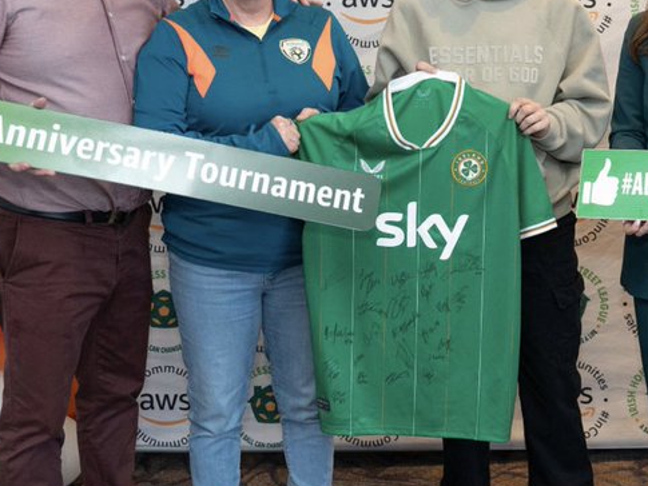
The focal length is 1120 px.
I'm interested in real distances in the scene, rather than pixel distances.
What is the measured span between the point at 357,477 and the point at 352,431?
1045 millimetres

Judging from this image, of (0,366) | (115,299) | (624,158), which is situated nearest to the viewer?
(624,158)

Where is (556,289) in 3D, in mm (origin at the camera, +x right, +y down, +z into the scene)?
(556, 112, 2661)

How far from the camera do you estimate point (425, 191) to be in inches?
102

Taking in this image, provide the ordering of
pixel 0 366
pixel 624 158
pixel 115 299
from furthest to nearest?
pixel 0 366 > pixel 115 299 > pixel 624 158

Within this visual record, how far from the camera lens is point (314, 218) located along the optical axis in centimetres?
250

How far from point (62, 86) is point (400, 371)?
1.01 metres

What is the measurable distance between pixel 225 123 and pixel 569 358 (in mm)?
1000

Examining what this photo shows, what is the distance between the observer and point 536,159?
260 cm

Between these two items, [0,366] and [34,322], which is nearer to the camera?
[34,322]

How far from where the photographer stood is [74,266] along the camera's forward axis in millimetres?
2708

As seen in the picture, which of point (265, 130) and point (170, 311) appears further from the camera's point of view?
point (170, 311)

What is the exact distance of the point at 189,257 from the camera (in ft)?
8.83

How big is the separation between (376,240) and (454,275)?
20 centimetres

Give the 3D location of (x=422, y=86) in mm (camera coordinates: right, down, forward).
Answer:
(225, -357, 2540)

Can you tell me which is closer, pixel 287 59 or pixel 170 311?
pixel 287 59

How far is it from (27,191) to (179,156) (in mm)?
430

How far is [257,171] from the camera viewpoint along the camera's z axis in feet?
8.13

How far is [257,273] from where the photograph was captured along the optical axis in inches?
106

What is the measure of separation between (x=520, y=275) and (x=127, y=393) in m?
1.06

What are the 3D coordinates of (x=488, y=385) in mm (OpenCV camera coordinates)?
(384, 331, 2625)

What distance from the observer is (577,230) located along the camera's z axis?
373cm

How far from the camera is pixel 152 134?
2.47m
